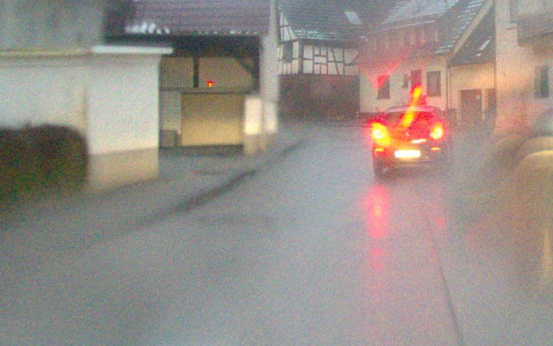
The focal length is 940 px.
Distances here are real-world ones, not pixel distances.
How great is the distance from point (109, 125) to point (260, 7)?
528 inches

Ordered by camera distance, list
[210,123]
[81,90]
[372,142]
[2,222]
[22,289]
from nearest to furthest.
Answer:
[22,289]
[2,222]
[81,90]
[372,142]
[210,123]

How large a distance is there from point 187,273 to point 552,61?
28.6 metres

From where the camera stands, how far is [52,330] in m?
7.00

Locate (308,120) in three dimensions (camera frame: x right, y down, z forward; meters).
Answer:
(2.06, -3.24, 61.75)

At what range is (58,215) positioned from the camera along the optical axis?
1348cm

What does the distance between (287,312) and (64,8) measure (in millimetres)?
18656

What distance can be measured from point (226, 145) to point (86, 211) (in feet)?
63.5

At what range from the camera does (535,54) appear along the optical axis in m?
36.2

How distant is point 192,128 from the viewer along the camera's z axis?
108 feet

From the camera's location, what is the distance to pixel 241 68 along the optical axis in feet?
102

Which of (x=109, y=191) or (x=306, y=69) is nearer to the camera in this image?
(x=109, y=191)

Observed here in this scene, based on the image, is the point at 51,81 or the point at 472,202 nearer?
the point at 472,202

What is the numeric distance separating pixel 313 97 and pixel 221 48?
2970 centimetres

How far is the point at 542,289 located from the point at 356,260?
196cm

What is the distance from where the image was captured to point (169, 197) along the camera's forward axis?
15858 mm

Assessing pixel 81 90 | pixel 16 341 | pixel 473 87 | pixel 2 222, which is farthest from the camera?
pixel 473 87

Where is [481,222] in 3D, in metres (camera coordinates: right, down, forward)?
(2.62, 0.62, 11.96)

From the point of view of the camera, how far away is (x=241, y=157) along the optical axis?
2772cm

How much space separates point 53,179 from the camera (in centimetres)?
1403

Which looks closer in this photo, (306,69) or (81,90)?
(81,90)

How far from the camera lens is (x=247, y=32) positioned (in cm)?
2830

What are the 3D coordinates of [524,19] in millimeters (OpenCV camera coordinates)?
(9464, -5591, 35184)
